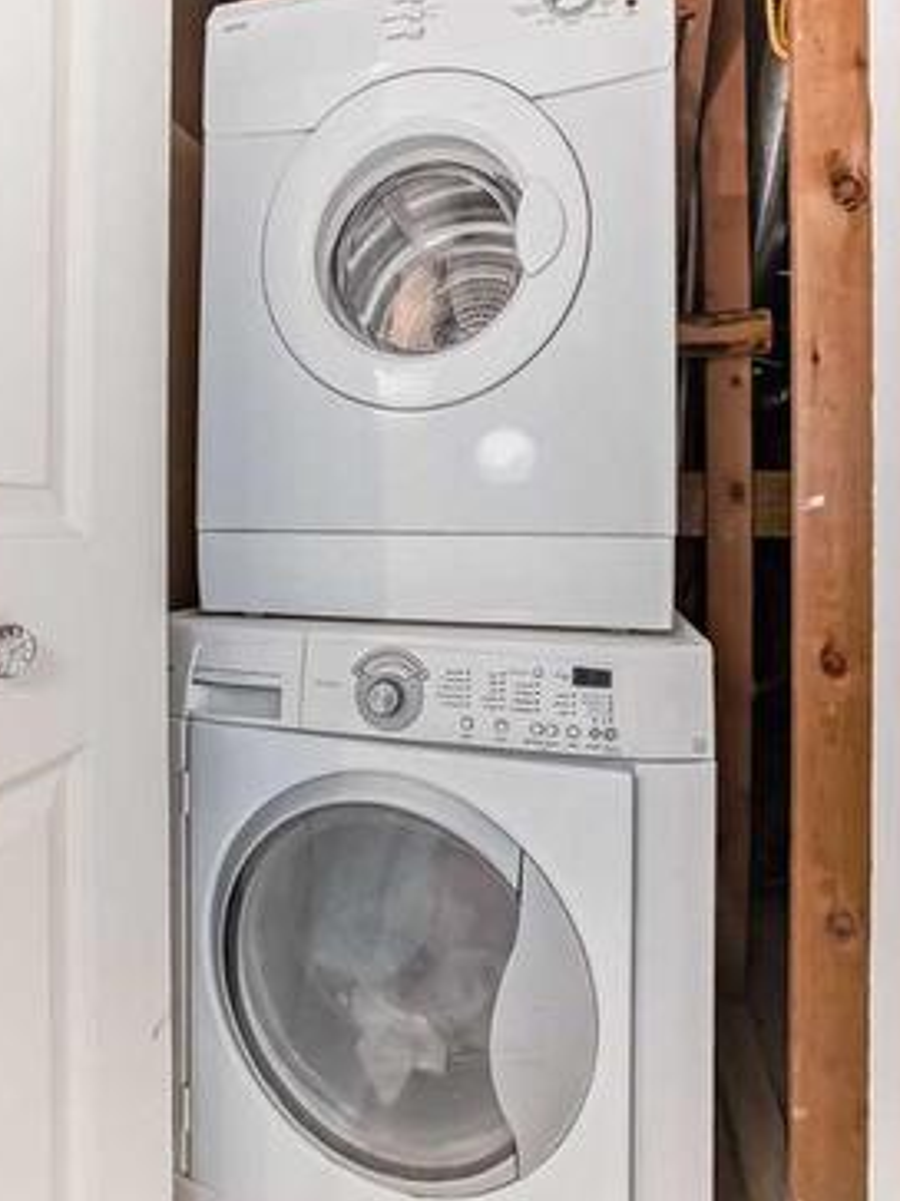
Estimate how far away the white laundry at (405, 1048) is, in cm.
92.4
